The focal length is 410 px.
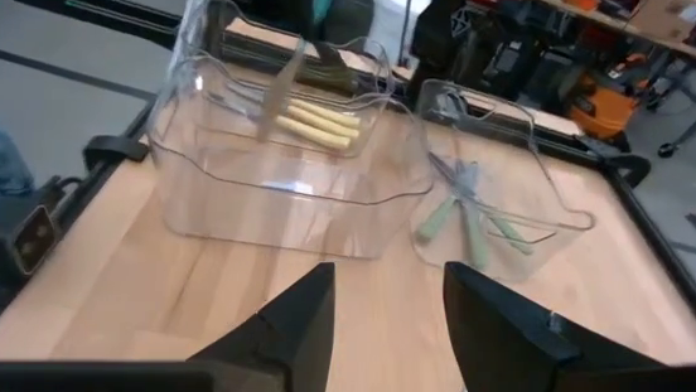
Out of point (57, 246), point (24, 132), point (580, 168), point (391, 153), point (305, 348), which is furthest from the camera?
point (24, 132)

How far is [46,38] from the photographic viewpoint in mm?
2043

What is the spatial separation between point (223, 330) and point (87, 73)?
6.811 ft

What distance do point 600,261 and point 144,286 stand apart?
543 millimetres

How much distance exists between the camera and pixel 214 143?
49.0 cm

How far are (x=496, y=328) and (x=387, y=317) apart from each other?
12.44 inches

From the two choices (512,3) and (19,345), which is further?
(512,3)

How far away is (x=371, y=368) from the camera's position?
0.335 metres

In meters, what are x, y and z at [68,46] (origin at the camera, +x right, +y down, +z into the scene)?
(-1.396, -0.749, 2.046)

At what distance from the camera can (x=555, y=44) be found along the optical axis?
273.0 cm

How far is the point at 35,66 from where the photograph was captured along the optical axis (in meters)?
1.857

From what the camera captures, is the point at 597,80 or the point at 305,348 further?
the point at 597,80

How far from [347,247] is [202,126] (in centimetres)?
24.6

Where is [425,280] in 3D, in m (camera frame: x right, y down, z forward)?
(0.081, 0.088, 0.425)

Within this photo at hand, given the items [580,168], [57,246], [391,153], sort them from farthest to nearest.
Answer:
[580,168]
[391,153]
[57,246]

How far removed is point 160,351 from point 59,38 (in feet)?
7.871

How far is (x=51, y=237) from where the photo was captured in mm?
327

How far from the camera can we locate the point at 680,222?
2444 millimetres

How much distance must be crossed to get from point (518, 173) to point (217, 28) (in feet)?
1.670

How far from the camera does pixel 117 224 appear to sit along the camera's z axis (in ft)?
1.216

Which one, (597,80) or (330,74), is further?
(597,80)

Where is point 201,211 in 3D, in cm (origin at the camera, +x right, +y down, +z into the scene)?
(-13.0, 1.4, 36.0)

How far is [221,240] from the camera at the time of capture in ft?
1.289
